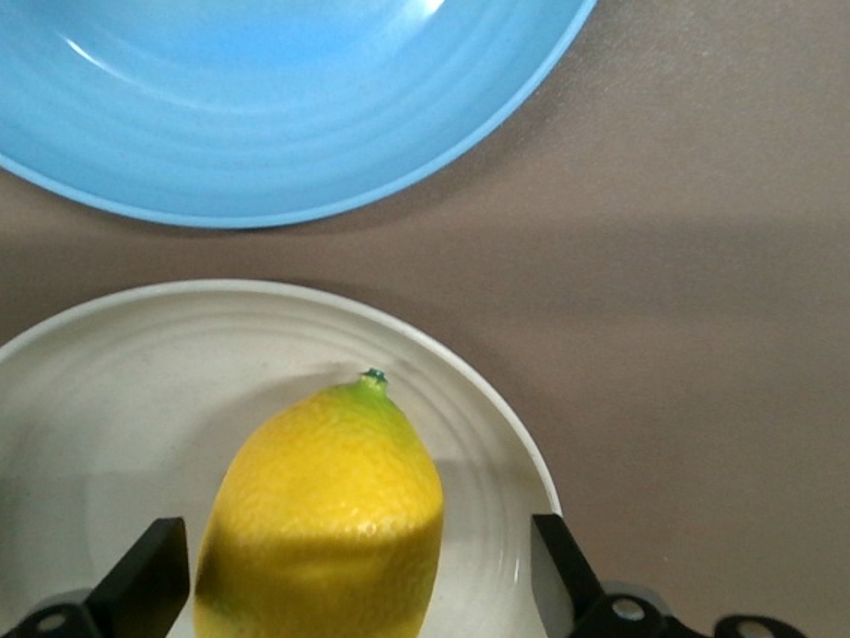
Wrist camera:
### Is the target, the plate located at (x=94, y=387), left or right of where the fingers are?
Left

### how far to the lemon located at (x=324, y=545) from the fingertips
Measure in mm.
37 mm

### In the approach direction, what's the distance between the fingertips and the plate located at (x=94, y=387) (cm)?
0.6 cm

